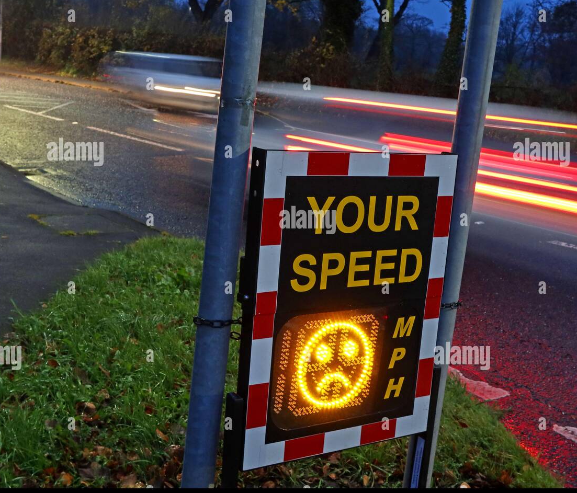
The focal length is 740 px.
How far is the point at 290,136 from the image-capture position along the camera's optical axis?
14046 mm

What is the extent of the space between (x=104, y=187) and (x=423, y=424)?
8.64 meters

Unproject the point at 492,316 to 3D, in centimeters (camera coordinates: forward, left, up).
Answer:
(610, -169, -58)

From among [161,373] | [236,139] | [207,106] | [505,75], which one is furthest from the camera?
[505,75]

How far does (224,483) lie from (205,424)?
218mm

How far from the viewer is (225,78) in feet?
7.15

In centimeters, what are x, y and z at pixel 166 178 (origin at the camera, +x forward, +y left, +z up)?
(1156, 189, 106)

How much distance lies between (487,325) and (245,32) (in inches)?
169

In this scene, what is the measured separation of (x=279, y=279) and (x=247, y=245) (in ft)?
0.48

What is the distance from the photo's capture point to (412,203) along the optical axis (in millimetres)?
2558

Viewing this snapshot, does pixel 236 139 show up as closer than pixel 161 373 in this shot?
Yes

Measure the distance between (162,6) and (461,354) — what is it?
30.8 m

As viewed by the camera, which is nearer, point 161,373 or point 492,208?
point 161,373

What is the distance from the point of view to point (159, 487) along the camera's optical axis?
3.33 meters

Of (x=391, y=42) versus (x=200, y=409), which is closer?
(x=200, y=409)

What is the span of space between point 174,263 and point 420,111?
670cm

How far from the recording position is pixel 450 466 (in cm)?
359

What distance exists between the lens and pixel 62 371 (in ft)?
13.9

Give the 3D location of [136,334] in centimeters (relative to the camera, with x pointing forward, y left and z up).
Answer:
(491, 100, -58)

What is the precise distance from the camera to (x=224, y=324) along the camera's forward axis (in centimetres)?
233

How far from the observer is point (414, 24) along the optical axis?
27216 millimetres

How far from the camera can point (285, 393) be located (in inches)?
96.7
